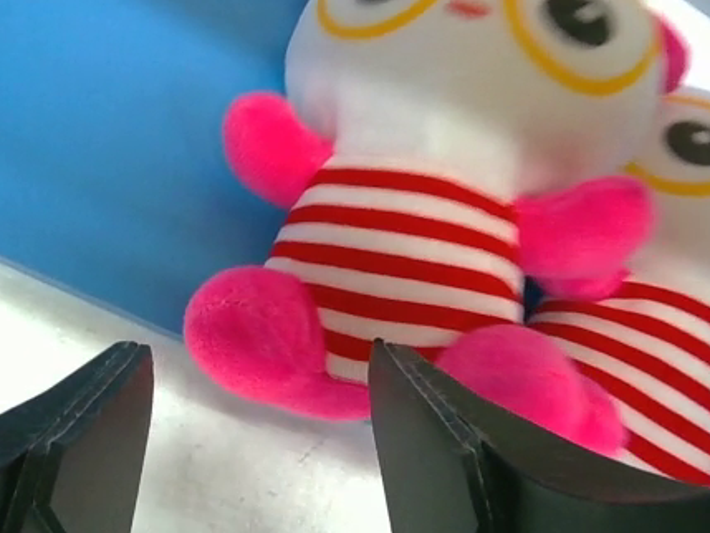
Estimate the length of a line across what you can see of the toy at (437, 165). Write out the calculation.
Real size ≈ 13.1 cm
Endpoints: (224, 127), (648, 203)
Size in pixels = √((648 - 224)² + (203 - 127)²) = 431 px
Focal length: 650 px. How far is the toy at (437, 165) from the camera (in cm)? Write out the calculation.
Distance from the camera = focal length × real size / size in pixels = 650 × 13.1 / 431 = 19.8 cm
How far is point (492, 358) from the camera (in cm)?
17.3
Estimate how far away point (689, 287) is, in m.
0.22
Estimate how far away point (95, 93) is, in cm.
23.7
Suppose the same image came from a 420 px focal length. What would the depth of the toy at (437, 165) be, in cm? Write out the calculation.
Distance from the camera = focal length × real size / size in pixels = 420 × 13.1 / 431 = 12.8 cm
